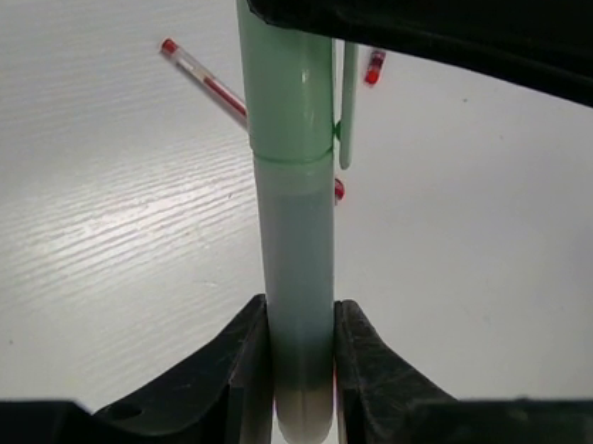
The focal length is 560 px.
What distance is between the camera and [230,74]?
37.3 centimetres

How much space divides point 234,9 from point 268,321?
1.056 ft

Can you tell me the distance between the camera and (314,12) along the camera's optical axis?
0.075 metres

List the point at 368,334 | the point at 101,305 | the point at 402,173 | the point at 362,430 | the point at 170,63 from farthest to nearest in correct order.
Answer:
the point at 402,173, the point at 170,63, the point at 101,305, the point at 368,334, the point at 362,430

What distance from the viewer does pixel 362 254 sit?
364mm

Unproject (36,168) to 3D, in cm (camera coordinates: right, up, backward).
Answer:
(-13.8, 2.8, -30.3)

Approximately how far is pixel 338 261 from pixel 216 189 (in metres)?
0.089

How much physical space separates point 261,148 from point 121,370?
0.221 metres

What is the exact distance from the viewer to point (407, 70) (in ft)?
1.443

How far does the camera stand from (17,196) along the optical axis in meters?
0.294

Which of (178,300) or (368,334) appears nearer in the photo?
(368,334)

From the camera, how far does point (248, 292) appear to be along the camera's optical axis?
324mm

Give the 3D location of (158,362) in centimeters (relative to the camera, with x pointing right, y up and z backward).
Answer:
(-7.2, -7.4, -29.1)

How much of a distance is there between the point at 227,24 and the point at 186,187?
127 mm

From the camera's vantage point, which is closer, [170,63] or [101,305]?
[101,305]

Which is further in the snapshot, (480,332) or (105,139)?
(480,332)

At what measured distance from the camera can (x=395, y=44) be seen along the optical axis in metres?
0.076

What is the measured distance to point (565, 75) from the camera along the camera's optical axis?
7.2 cm

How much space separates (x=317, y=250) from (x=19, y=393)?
8.59 inches

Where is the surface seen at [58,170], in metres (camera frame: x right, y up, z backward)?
(-0.128, 0.027, -0.307)

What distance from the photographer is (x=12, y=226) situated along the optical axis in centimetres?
28.8

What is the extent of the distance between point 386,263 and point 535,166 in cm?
18.7

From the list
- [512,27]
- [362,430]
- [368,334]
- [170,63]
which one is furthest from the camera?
[170,63]
